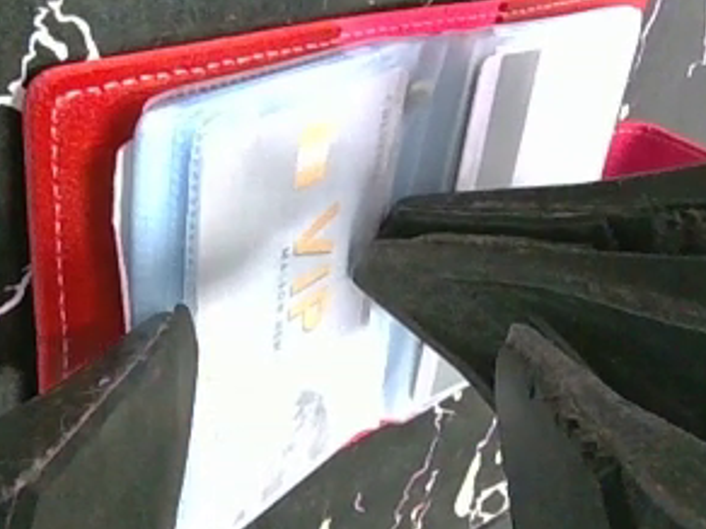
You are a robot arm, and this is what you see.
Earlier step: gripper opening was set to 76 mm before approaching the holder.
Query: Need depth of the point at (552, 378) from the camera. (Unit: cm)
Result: Looks like 11.5 cm.
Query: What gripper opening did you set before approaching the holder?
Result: I set the gripper opening to 76 mm.
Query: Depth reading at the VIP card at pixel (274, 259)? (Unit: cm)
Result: Close to 16.4 cm.
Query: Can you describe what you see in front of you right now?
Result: My dark gripper fingers are reaching over an open red holder with clear plastic sleeves and cards inside, lying on a black marbled surface.
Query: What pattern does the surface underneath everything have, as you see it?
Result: It is black with pale, marble-like veins.
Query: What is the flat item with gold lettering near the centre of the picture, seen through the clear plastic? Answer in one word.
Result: Card
